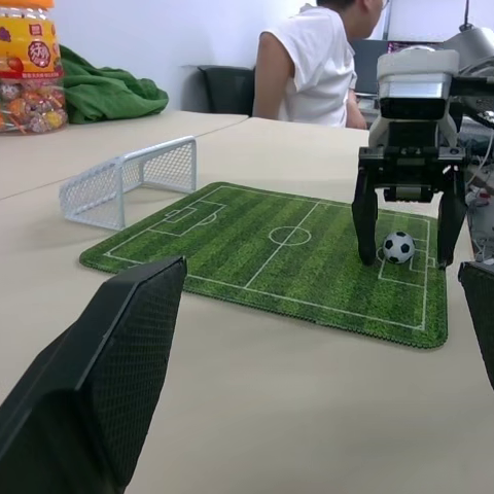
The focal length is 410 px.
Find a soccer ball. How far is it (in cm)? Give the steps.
Pixel: (399, 244)
Edges: (383, 248), (414, 248)
Span in the image = 414 − 383 = 31 px
True span ≈ 2.2 cm
Distance = focal length × true span / span in the image = 410 × 2.2 / 31 = 29.1 cm
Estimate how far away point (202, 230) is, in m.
0.317
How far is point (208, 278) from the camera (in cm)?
25.1
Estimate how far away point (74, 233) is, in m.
0.303
